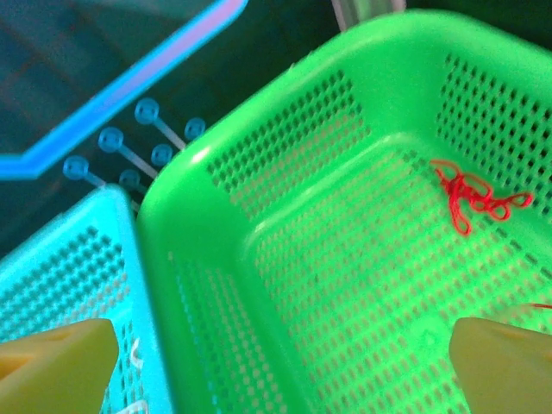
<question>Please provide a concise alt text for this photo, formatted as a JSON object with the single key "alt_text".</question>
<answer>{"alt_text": "A red knotted cord lies in a bright green plastic basket beside a light blue basket, with gripper fingers visible at the lower edges."}</answer>
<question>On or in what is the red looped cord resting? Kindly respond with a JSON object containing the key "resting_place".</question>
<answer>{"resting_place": "inside a green perforated plastic basket"}</answer>
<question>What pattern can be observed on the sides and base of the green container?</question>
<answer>The green container is perforated with regular rows of small holes.</answer>
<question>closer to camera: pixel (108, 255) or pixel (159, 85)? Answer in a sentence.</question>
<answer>The nearer to the camera, of pixel (108, 255) and pixel (159, 85), is pixel (159, 85).</answer>
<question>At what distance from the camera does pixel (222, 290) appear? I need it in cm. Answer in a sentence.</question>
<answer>Pixel (222, 290) is at a depth of 26.4 cm.</answer>
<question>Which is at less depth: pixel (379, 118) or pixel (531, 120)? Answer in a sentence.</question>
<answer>Measured from the camera, the closer of pixel (379, 118) and pixel (531, 120) is pixel (531, 120).</answer>
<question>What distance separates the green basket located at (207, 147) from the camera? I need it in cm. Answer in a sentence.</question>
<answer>The distance between the lens and the green basket located at (207, 147) is 25.5 cm.</answer>
